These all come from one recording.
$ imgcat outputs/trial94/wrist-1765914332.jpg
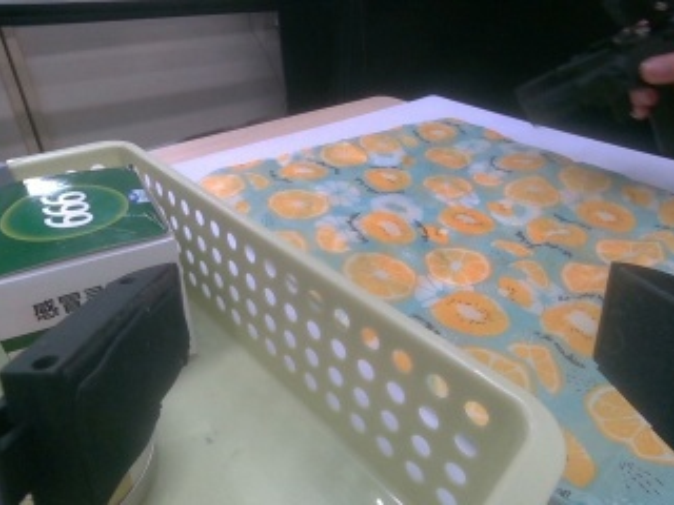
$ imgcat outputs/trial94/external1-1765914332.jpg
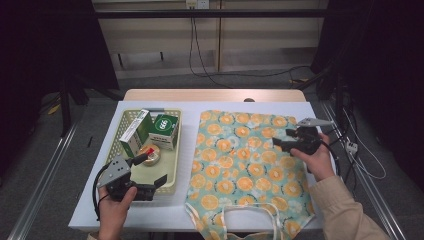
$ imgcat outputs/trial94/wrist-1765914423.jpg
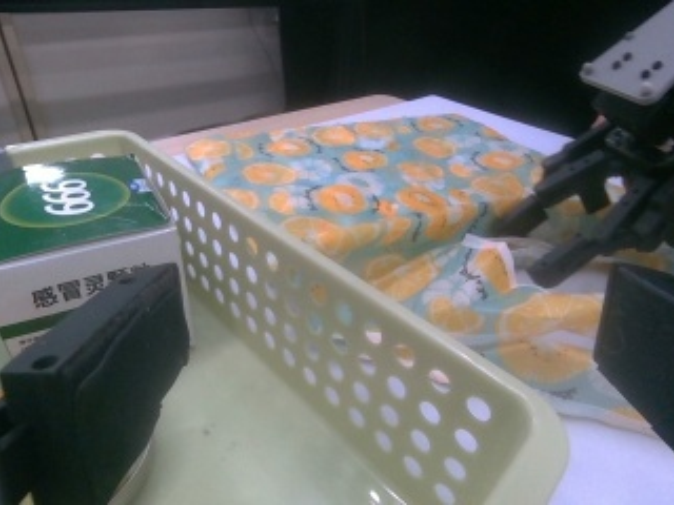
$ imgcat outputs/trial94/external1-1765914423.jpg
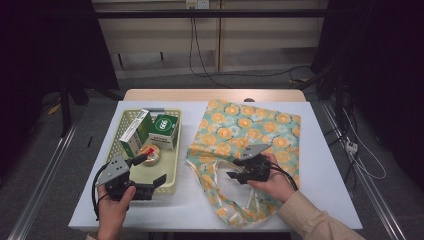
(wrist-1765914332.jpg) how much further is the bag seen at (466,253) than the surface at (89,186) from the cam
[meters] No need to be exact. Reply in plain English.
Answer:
The front-to-back separation from the surface at (89,186) back to the bag seen at (466,253) is 0.10 m.
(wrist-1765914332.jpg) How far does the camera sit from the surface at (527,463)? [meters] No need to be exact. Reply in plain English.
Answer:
The z-distance from the camera to the surface at (527,463) is 0.11 m.
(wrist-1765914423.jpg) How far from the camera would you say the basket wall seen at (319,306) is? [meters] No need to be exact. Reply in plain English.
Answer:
The camera's distance to the basket wall seen at (319,306) comes out to 0.19 m.
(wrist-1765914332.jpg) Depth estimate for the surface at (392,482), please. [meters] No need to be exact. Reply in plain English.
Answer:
The range from the camera to the surface at (392,482) is 0.18 m.
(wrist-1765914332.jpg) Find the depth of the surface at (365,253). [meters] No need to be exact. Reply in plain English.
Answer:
From where the picture was taken, the surface at (365,253) is about 0.33 m away.
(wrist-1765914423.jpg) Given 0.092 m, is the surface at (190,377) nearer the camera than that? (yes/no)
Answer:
No.
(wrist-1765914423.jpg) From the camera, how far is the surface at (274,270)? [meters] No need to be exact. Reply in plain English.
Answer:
In camera coordinates, the surface at (274,270) has a depth of 0.20 m.
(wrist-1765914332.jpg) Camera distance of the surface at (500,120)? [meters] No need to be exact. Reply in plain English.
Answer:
The camera sees the surface at (500,120) at a depth of 0.59 m.
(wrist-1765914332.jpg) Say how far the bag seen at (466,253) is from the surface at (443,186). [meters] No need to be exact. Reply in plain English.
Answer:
A straight line from the bag seen at (466,253) to the surface at (443,186) would be 0.11 m long.
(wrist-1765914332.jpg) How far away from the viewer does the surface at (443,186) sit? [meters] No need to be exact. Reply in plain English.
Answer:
The camera sees the surface at (443,186) at a depth of 0.43 m.
